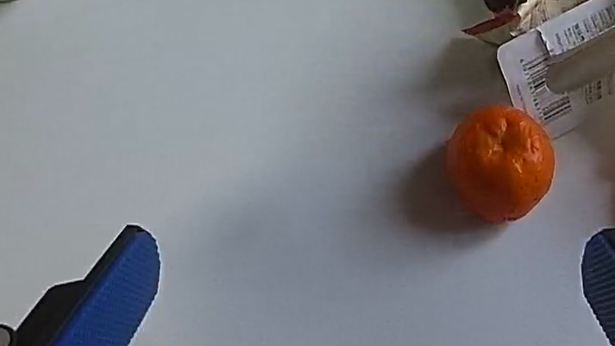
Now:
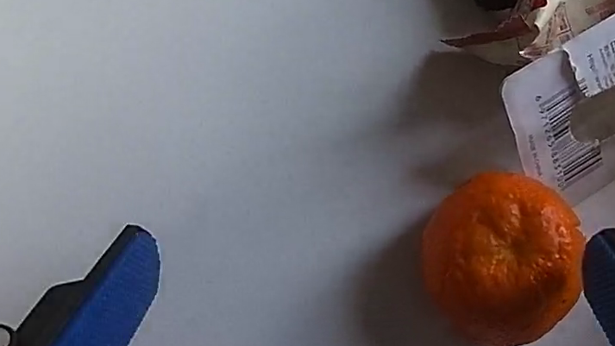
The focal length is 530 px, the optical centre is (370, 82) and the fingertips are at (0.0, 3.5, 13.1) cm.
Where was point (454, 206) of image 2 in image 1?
[465, 123]
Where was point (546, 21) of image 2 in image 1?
[526, 12]
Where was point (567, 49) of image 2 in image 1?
[540, 29]
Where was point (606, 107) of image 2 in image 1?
[572, 70]
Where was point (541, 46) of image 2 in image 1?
[525, 29]
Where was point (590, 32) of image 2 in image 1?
[557, 19]
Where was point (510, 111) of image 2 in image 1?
[503, 69]
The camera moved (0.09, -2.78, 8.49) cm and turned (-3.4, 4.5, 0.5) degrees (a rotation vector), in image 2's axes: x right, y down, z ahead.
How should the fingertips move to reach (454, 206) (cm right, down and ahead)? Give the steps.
In image 1: (465, 123)
Lens distortion: small
With the camera's turn undone = (465, 123) rotated by (3.4, -4.5, -0.5) degrees = (423, 91)
Shift in y = 91 - 206 = -115 px
Pixels from centre = 91 - 82 = 9 px
Depth = (focal length × move down - pixels from centre × move ahead) / shift = (530 × (-2.78) - 9 × 8.49) / (-115) = (-1473.4 - 76.41) / (-115) = -1549.81 / (-115) = 13.5 cm
Right of the camera = (x - centre x) × depth / focal length = (454 - 370) × 13.5 / 530 = 2.1 cm
Down from the camera = (y - centre y) × depth / focal length = (206 - 82) × 13.5 / 530 = 3.2 cm
From the fingertips = (right, down, depth) - fingertips = (2.1, 3.2, 13.5) - (0.0, 3.5, 13.1) = (2.1, -0.3, 0.4) cm
Is that point where the fingertips would close? maybe
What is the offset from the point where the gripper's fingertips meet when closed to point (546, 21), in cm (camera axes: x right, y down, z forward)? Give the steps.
In image 1: (526, 12)
Lens distortion: small
With the camera's turn undone = (526, 12) rotated by (3.4, -4.5, -0.5) degrees = (482, -20)
Shift in x = 482 - 546 = -64 px
Pixels from centre = 482 - 370 = 112 px
Depth = (focal length × move right - pixels from centre × move ahead) / shift = (530 × 0.09 - 112 × 8.49) / (-64) = (47.7 - 950.88) / (-64) = -903.18 / (-64) = 14.1 cm
Right of the camera ≈ 4.9 cm
Down from the camera ≈ -1.7 cm
From the fingertips = (right, down, depth) - fingertips = (4.9, -1.7, 14.1) - (0.0, 3.5, 13.1) = (4.9, -5.2, 1.0) cm
Is that point where the fingertips would close? no
